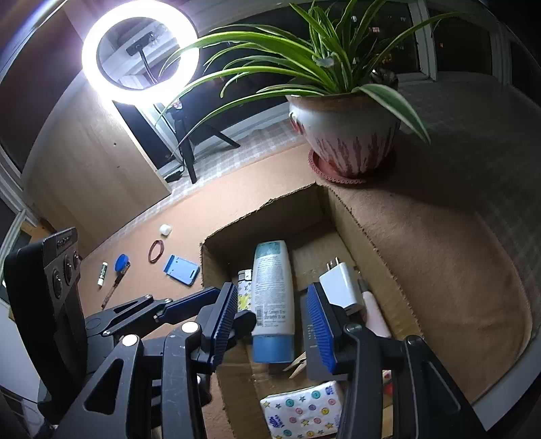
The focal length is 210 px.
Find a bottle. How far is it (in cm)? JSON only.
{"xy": [273, 305], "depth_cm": 20.5}
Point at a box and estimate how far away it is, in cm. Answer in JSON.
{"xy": [318, 229], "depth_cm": 26.6}
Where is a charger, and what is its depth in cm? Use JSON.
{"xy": [338, 282], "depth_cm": 19.1}
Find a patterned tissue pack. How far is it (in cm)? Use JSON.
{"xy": [310, 409], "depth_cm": 13.1}
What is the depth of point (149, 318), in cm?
13.6
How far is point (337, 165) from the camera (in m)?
0.275
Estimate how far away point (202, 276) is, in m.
0.219
